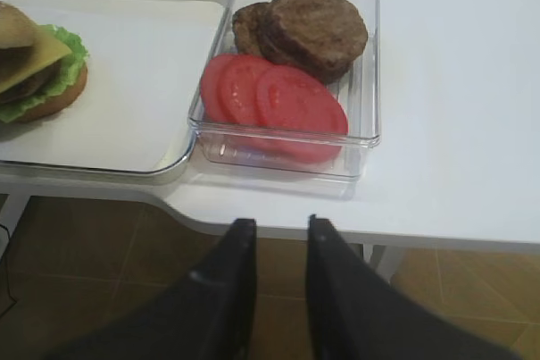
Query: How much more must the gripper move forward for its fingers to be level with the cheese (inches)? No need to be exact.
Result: 9 in
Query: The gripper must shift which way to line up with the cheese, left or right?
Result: left
